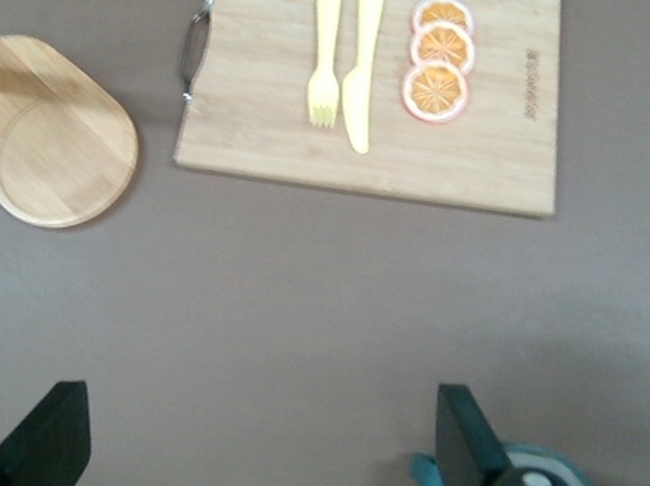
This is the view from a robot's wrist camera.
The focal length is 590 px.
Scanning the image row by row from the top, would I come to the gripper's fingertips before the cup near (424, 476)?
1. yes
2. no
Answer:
1
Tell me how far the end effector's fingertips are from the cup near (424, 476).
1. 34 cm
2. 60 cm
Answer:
1
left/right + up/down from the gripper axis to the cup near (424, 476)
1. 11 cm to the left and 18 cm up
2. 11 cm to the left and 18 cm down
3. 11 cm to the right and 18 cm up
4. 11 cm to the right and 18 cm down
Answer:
4
